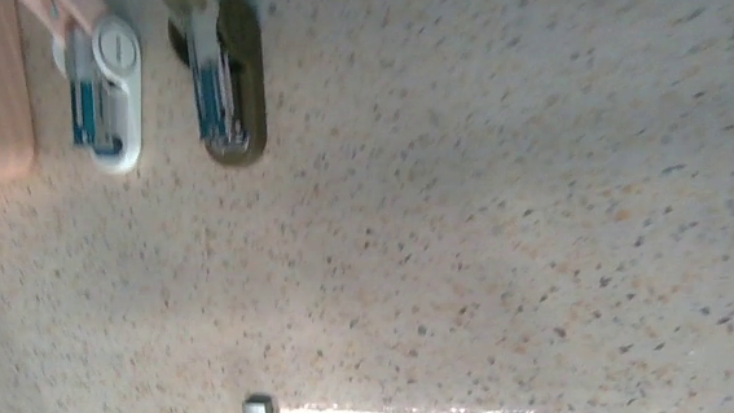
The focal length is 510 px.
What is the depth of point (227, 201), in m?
0.226
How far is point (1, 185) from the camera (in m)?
0.284
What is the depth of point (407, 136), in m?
0.192
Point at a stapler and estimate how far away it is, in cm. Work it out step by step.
Pixel: (212, 31)
Edges: (181, 59), (258, 27)
Size in pixels = √((258 - 181)² + (59 - 27)²) = 83 px
Physical size ≈ 3.4 cm
Distance = focal length · physical size / size in pixels = 510 · 3.4 / 83 = 20.9 cm
